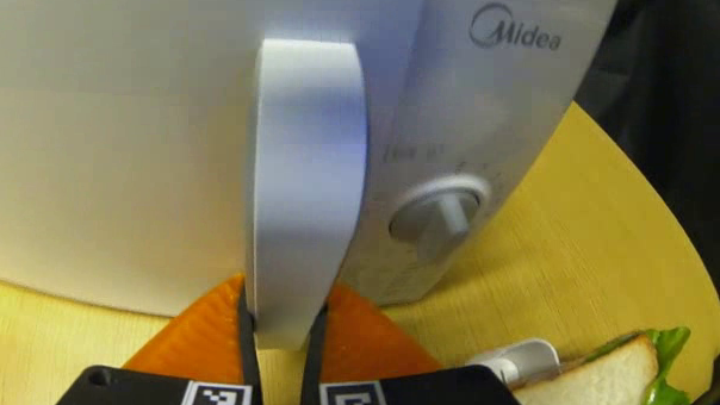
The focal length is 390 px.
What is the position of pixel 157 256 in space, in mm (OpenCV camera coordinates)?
(-77, 28, 135)

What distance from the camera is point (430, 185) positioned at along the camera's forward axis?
0.126 metres

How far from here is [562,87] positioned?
102 mm

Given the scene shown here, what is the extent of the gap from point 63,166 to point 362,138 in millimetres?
90

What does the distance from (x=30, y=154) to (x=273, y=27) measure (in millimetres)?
88

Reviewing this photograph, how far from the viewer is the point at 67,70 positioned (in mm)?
64

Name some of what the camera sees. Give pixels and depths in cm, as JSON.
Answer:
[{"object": "white plate", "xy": [521, 357], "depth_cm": 22.6}, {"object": "upright door handle", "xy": [300, 163], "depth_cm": 6.6}, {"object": "white microwave", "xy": [117, 91], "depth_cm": 7.1}, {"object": "timer knob", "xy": [436, 218], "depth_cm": 13.4}]

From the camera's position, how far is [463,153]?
0.116 metres

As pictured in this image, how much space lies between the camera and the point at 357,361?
96 millimetres

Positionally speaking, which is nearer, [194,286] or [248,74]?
[248,74]

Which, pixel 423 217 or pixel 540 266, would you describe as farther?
pixel 540 266

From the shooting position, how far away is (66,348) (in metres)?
0.172

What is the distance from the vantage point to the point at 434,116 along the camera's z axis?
100mm

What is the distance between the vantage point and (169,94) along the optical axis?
7.5 centimetres

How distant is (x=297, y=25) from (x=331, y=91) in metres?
0.018

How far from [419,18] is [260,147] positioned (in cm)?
4.6

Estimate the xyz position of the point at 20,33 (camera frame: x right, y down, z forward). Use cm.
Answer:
(-7.6, -3.9, 5.2)

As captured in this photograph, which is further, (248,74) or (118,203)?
(118,203)
